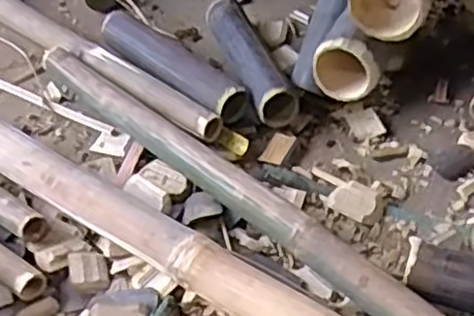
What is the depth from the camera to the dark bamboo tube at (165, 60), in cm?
94.4
